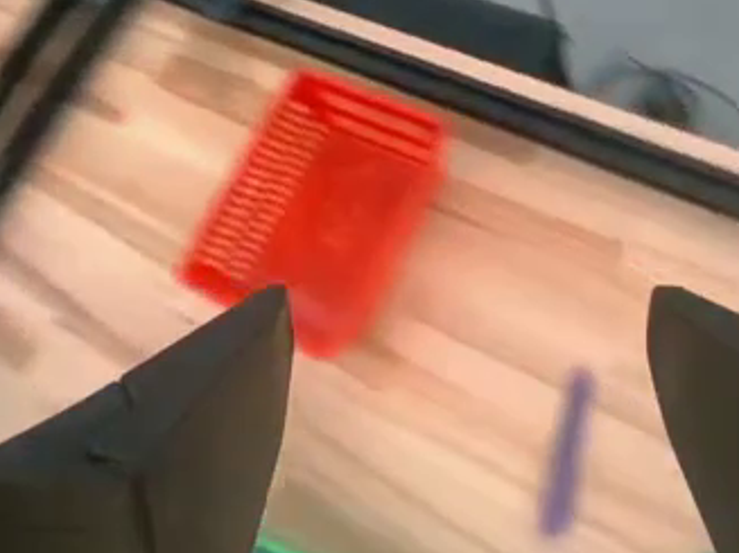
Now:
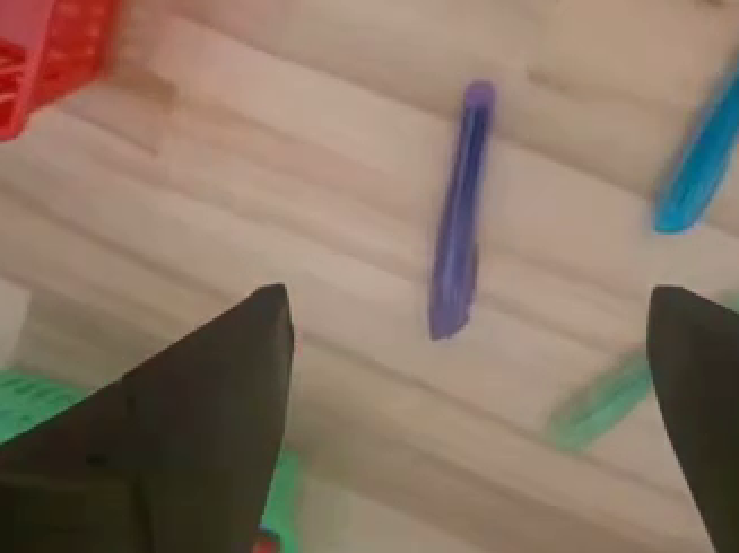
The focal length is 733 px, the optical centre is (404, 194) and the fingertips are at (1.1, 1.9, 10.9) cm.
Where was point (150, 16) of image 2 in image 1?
[396, 316]
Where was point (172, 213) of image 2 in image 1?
[386, 434]
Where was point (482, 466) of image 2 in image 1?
out of view
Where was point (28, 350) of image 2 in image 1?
[270, 519]
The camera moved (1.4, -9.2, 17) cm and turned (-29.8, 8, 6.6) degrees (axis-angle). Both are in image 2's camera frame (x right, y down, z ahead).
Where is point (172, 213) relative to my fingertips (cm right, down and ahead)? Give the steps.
Same point in image 1: (386, 434)
Lens distortion: small
Without the rotation = (386, 434) rotated by (29.8, -8, -6.6) degrees = (288, 50)
Shift in y = 50 - 213 = -163 px
Pixels from centre = 50 - 194 = -144 px
Depth = (focal length * move down - pixels from centre * move ahead) / shift = (733 * (-9.2) - (-144) * 17) / (-163) = (-6743.6 - (-2448)) / (-163) = -4295.6 / (-163) = 26.4 cm
Right of the camera = (x - centre x) * depth / focal length = (172 - 404) * 26.4 / 733 = -8.4 cm
Down from the camera = (y - centre y) * depth / focal length = (213 - 194) * 26.4 / 733 = 0.7 cm
Offset = (right, down, depth) - fingertips = (-8.4, 0.7, 26.4) - (1.1, 1.9, 10.9) = (-9.5, -1.2, 15.5) cm
Would closing now pinch that exact spot? no
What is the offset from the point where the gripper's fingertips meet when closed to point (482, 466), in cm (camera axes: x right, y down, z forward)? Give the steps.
Same point in image 1: out of view, so can't triangulate
Depth by eye ~ 26.7 cm
Right of the camera = (x - centre x) * depth / focal length = (482 - 404) * 26.7 / 733 = 2.8 cm
Down from the camera = (y - centre y) * depth / focal length = (466 - 194) * 26.7 / 733 = 9.9 cm
Offset = (right, down, depth) - fingertips = (2.8, 9.9, 26.7) - (1.1, 1.9, 10.9) = (1.7, 8.0, 15.8) cm
Would closing now pinch that exact spot? no
